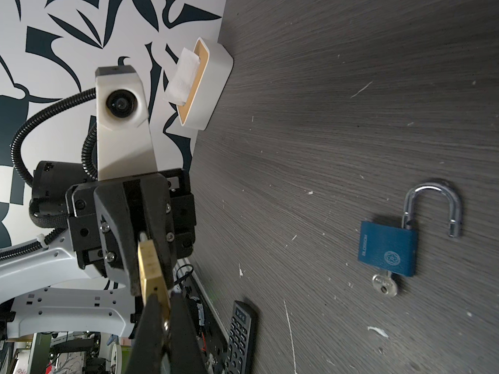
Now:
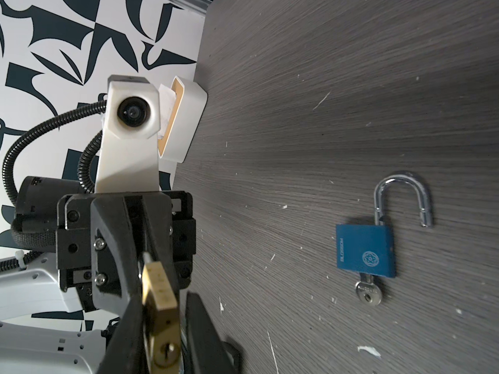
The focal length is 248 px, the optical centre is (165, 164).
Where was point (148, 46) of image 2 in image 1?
[169, 0]
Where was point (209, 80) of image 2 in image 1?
[236, 43]
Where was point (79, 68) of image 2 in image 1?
[97, 29]
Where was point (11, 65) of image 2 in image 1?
[29, 29]
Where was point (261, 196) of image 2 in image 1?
[286, 178]
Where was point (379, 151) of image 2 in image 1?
[417, 155]
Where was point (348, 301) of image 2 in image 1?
[364, 288]
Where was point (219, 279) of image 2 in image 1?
[239, 248]
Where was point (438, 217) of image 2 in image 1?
[467, 230]
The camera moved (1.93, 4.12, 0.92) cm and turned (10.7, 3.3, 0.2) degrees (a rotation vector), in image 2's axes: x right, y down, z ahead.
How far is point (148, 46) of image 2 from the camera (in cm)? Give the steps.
In image 1: (169, 0)
Lens distortion: small, but non-square pixels can throw off triangulation
Depth ≈ 71.9 cm
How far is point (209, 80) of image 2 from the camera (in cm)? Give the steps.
In image 1: (236, 43)
Lens distortion: small, but non-square pixels can throw off triangulation
Depth ≈ 58.1 cm
